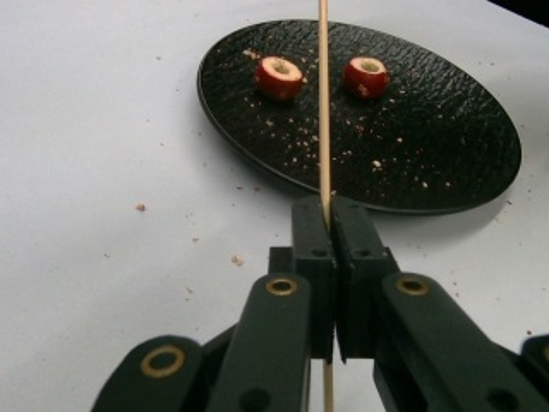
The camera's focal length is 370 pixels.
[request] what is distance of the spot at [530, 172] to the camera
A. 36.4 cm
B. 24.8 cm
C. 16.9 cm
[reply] B
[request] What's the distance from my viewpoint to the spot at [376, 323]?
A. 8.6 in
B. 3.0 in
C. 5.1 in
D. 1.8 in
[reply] B
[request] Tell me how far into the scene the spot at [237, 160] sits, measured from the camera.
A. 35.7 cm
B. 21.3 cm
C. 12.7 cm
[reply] B
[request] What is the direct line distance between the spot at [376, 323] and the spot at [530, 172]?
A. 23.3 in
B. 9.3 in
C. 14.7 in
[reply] B
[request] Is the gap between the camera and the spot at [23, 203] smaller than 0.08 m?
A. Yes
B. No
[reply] B
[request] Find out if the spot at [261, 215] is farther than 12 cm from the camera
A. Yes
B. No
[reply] A
